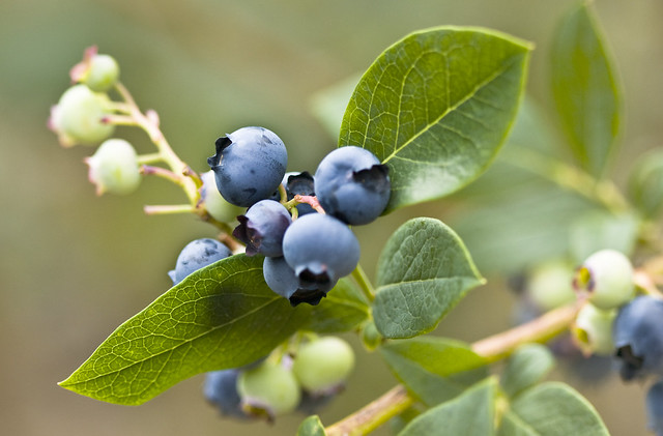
- the blueberry located at [249, 165] breadth: 1.3 cm.
- the pale green berry located at [268, 389] z-depth: 21.3 cm.
- the pale green berry located at [268, 389] est. width: 1.2 cm.
- depth reading for the oval leaf located at [191, 333]: 18.7 cm.
